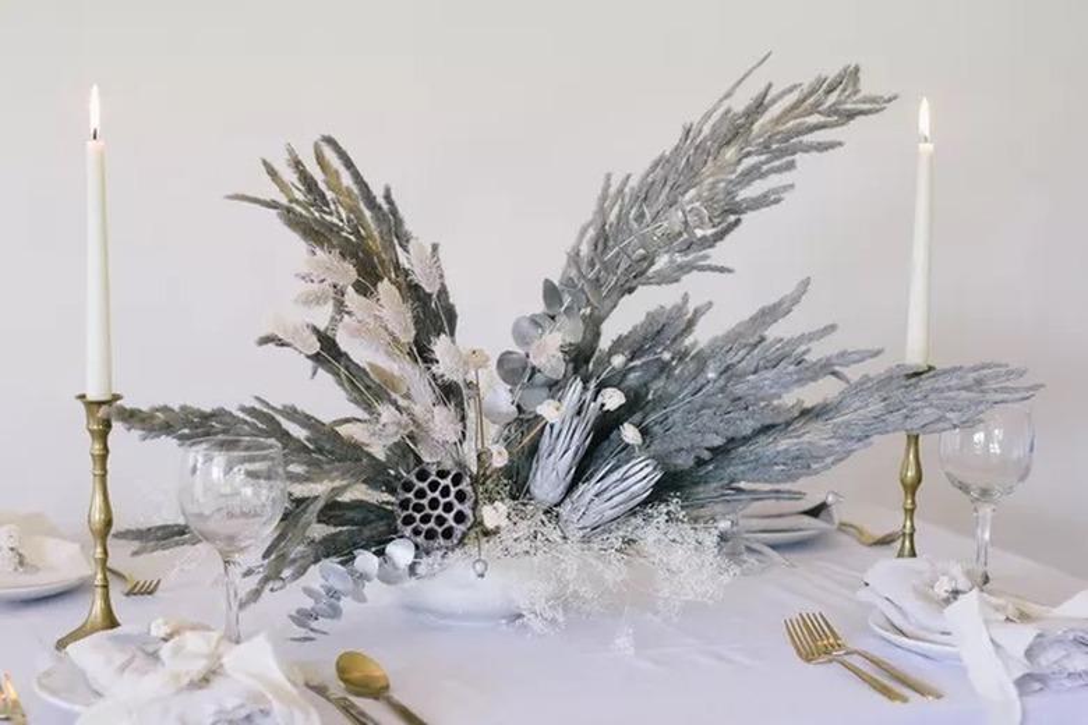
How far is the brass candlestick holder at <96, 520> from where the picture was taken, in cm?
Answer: Close to 170.2 centimetres.
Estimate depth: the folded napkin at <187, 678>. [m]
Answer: The depth is 1.495 metres.
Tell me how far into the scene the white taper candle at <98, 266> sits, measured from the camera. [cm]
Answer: 168.1 centimetres from the camera.
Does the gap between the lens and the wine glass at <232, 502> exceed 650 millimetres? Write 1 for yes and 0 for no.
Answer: 1
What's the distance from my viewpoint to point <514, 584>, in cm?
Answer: I'd estimate 176.5 centimetres.
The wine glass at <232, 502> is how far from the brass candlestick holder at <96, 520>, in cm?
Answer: 14.1 centimetres or so.
